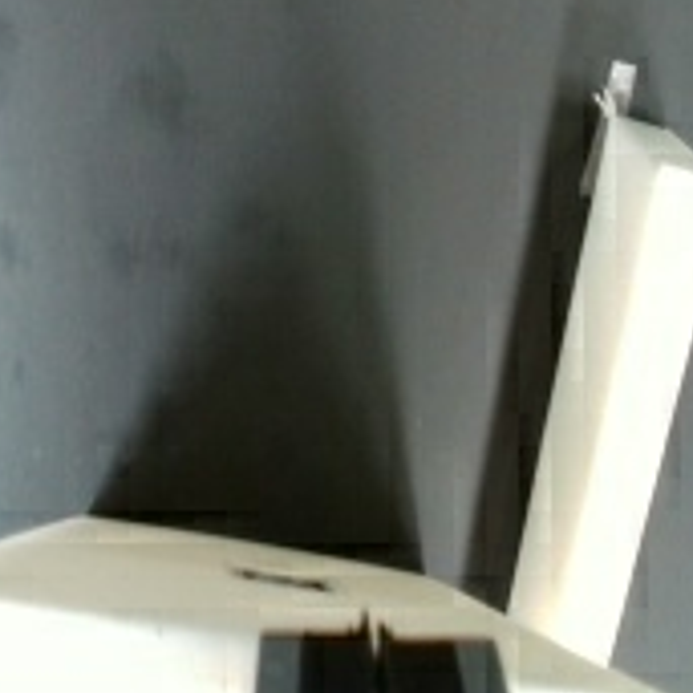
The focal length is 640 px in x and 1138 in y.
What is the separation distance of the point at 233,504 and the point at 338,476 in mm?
36

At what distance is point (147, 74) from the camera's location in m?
0.180

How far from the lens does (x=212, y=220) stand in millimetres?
192

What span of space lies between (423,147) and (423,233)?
0.61 inches

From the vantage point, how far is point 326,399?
0.212 m

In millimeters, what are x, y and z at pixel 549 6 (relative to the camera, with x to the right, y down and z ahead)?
(59, -56, 188)

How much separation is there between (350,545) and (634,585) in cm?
11.0

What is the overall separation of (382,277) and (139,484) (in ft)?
0.294

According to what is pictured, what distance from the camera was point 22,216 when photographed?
0.186 meters

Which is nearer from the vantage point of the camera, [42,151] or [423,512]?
[42,151]

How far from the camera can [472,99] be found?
0.630ft

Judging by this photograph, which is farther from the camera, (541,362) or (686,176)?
(541,362)

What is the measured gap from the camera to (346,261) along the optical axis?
20.0 centimetres

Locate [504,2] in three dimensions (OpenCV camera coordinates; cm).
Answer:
(4.6, -5.6, 18.6)

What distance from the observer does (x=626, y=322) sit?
182 millimetres

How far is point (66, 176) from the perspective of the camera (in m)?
0.184

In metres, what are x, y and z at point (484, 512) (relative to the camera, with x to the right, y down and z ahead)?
(0.049, 0.033, 0.230)

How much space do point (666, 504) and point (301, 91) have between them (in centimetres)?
15.9

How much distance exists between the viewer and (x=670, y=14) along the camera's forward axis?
192 millimetres
